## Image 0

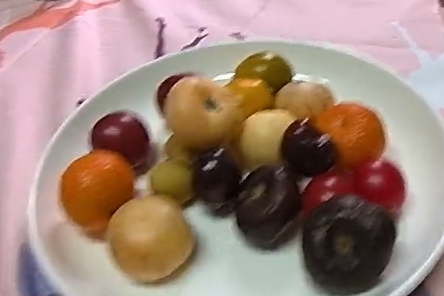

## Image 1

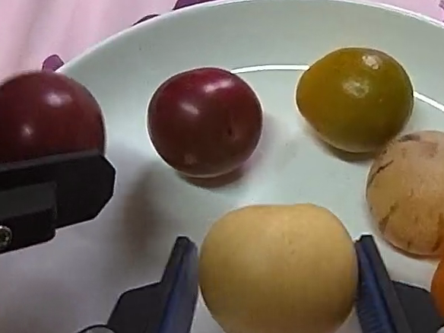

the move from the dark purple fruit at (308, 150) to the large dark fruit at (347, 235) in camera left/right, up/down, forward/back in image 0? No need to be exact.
Right by 14mm, down by 43mm, back by 36mm
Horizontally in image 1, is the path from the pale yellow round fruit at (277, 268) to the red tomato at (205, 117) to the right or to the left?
Left
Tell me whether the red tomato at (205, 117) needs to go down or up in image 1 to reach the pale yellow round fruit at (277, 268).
Down
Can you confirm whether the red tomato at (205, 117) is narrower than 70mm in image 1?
Yep
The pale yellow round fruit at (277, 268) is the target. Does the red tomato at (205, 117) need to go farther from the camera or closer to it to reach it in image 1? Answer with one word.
Closer
